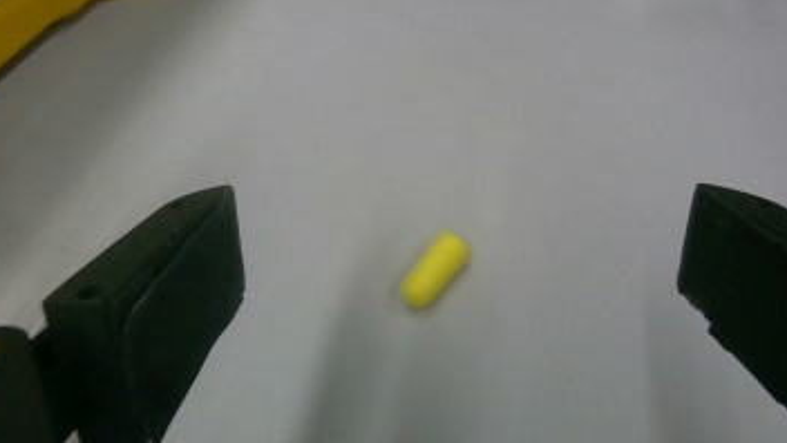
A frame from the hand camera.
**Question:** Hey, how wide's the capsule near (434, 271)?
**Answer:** Around 0.5 in, I'd say.

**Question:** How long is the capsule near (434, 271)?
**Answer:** My estimate is 1.0 in.

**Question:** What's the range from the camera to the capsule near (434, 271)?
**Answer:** Depth: 5.8 in.

